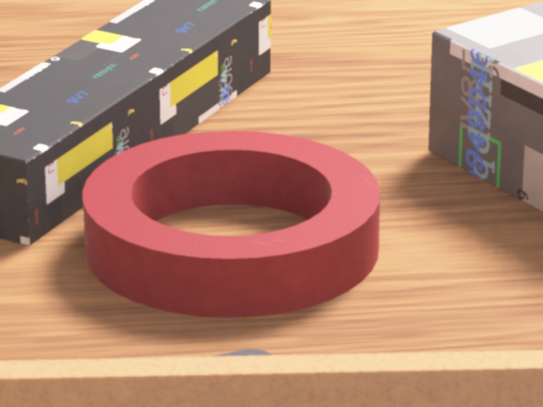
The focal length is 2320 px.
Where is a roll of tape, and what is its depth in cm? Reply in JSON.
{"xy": [232, 262], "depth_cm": 82.7}
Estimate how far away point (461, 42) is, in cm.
93.3
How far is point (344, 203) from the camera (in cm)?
86.7
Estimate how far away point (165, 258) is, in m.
0.83
